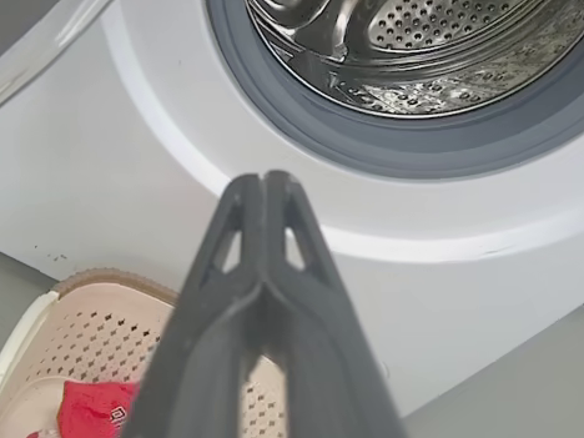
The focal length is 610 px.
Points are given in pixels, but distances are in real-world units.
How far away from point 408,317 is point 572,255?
0.537 feet

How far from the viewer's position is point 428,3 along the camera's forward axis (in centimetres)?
79.0

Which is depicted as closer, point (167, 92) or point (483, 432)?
point (167, 92)

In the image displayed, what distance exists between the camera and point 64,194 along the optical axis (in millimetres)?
562

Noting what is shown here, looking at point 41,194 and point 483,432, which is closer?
point 41,194

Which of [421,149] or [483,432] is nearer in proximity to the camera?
[421,149]

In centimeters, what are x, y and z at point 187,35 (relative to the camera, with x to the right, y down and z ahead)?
(-8.3, -14.4, 46.9)

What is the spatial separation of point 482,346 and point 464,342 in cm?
1.8

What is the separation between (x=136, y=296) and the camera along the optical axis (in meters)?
0.55

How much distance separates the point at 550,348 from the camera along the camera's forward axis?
1.19 m

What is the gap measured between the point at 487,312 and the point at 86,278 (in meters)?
0.37

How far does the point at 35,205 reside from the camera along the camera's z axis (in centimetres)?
57.5

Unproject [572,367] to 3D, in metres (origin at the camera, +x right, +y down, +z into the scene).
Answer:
(0.523, 0.277, 1.197)

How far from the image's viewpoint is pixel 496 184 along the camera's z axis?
53.4 centimetres

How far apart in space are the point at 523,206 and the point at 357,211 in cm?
14.4

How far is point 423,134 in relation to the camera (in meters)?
0.53

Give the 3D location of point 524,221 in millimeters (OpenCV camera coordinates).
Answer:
(204, 2, 552)

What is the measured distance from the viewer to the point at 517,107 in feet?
1.68

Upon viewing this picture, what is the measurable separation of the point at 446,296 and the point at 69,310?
343mm

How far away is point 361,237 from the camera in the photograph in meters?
0.58

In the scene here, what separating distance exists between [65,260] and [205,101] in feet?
0.78
